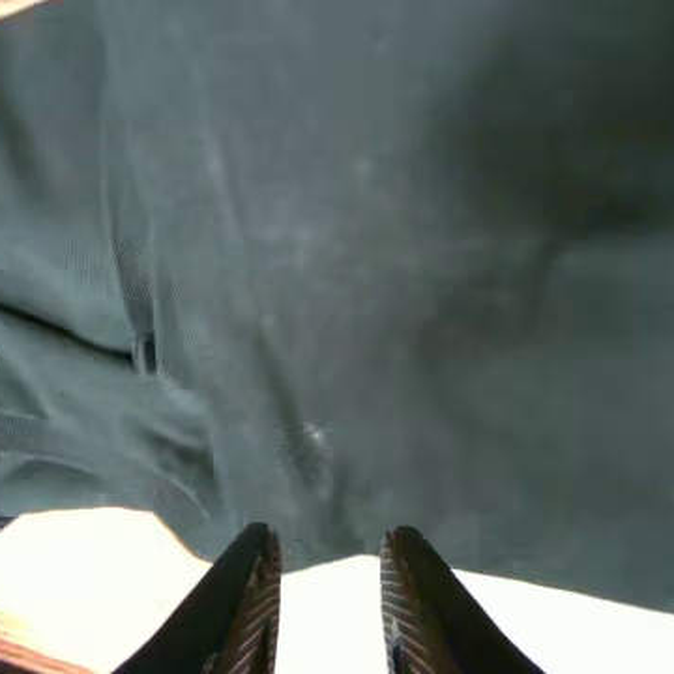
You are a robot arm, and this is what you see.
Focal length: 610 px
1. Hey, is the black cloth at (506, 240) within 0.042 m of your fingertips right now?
no
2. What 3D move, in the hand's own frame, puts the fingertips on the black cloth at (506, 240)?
right by 0.044 m; up by 0.030 m; forward by 0.075 m
